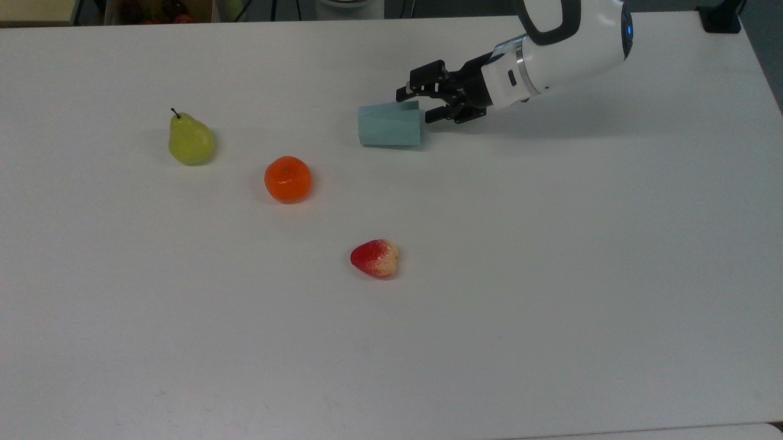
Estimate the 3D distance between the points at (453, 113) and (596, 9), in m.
0.279
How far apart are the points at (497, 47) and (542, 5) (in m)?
0.105
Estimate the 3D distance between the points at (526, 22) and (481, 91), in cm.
12.2
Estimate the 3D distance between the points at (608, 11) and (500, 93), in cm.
16.4
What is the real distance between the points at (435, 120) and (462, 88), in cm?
10.5
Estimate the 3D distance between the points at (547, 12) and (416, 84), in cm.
21.9
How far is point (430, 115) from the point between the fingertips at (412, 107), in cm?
4.0
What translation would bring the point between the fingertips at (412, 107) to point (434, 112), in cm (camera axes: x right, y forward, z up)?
3.8, 2.0, -0.4
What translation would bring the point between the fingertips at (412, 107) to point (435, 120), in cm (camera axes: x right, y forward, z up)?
3.9, 1.6, -1.9
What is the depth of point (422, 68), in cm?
83.1
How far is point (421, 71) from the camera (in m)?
0.829
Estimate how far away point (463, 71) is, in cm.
81.9
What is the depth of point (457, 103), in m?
0.877
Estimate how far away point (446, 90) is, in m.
0.846
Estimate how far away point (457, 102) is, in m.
0.876
